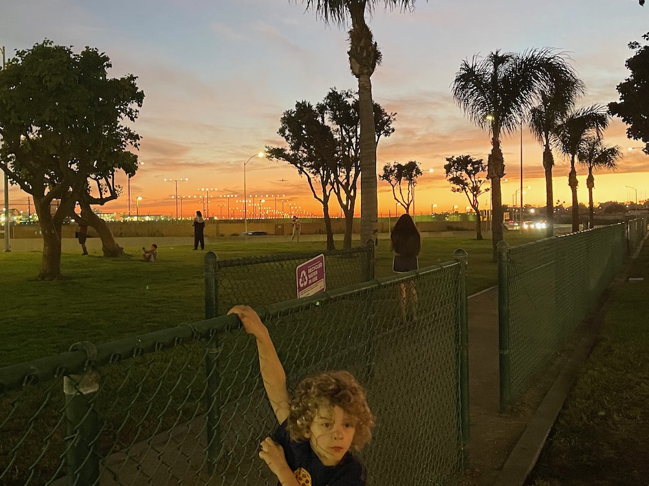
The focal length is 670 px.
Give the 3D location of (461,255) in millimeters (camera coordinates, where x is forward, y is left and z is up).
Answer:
(4928, -987, -91)

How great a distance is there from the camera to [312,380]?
6.85 ft

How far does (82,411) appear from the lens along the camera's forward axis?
1.60m

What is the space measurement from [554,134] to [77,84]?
29371 millimetres

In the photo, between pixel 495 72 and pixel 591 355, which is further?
pixel 495 72

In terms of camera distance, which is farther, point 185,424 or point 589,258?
point 589,258

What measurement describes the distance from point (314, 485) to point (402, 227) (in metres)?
7.95

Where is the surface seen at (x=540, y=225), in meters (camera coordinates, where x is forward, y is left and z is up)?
(78.72, -24.71, 2.06)

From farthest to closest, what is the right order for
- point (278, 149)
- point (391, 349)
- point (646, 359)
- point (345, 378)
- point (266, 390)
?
point (278, 149) > point (646, 359) > point (391, 349) > point (266, 390) > point (345, 378)

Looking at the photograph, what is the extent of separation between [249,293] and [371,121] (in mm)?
5687

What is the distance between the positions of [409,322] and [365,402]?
2494 millimetres

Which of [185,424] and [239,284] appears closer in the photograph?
[185,424]

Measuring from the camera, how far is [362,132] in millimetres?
12877

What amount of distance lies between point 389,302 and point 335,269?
118cm

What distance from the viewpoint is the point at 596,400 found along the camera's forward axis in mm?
6496

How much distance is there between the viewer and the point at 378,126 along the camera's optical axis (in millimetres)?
32899

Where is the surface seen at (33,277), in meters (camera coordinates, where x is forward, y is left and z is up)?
(18.88, 8.39, -1.00)

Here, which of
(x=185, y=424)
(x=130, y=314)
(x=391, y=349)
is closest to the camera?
(x=391, y=349)

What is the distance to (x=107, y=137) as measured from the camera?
19.2 m

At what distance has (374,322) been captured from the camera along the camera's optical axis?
441 cm

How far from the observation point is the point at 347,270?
6491 millimetres

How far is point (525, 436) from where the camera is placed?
5.41 meters

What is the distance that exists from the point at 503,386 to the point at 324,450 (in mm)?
4268
